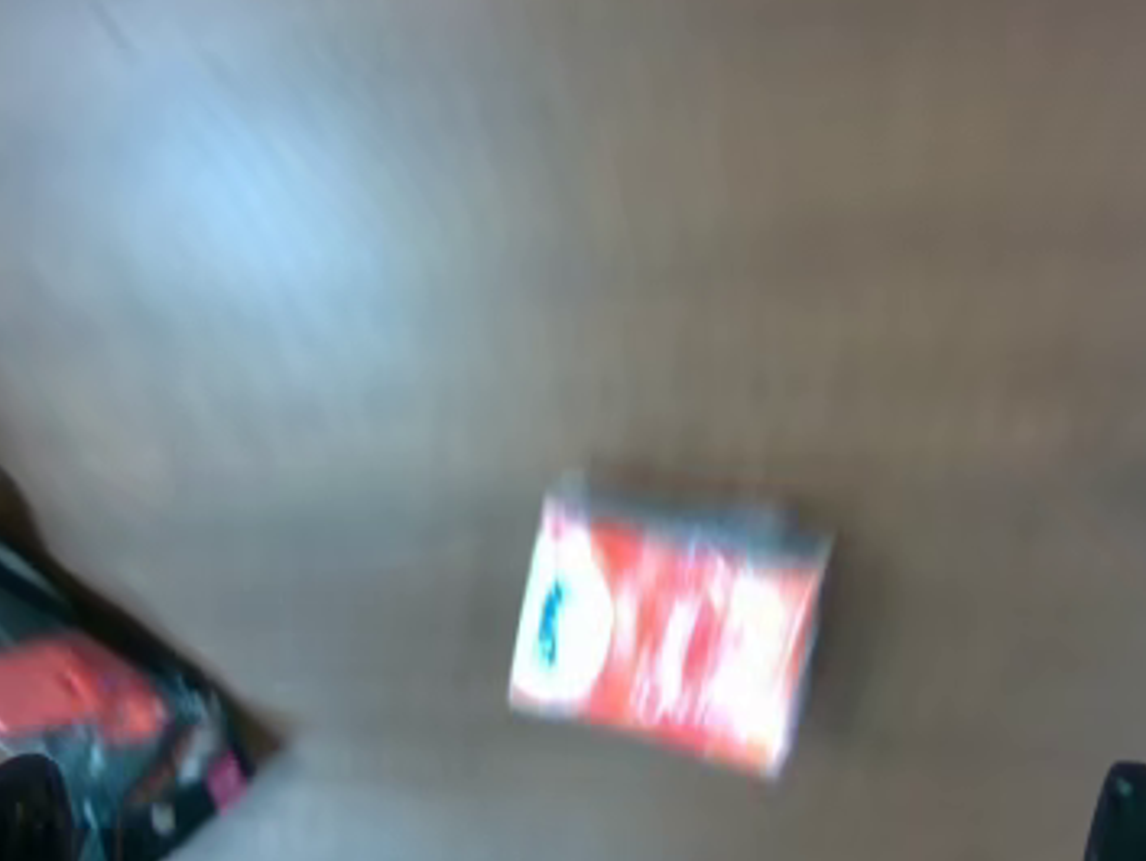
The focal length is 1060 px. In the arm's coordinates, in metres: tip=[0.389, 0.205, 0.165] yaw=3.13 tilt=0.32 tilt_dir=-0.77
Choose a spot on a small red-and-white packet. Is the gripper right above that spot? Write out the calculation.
Small red-and-white packet: at (667, 622)
Spot straight below the gripper: (752, 417)
Gap right in the picture ≈ -0.015 m
Gap up in the picture ≈ -0.045 m
Picture right, in the arm's axes = (cos(yaw), sin(yaw)) = (cos(3.13), sin(3.13)) = (-1.000, 0.012)
Picture up, in the arm's axes = (-sin(yaw), cos(yaw)) = (-0.012, -1.000)
Move = gap right × picture right + gap up × picture up = -0.015 × (-1.000, 0.012) + (-0.045) × (-0.012, -1.000) = (0.016, 0.045) m
Target = tip + move = (0.389, 0.205) + (0.016, 0.045) = (0.405, 0.250) m
Distance to move = √(0.016² + 0.045²) = 0.048 m
Lined up (within 0.02 m)? 0.048 ≥ 0.02, so no
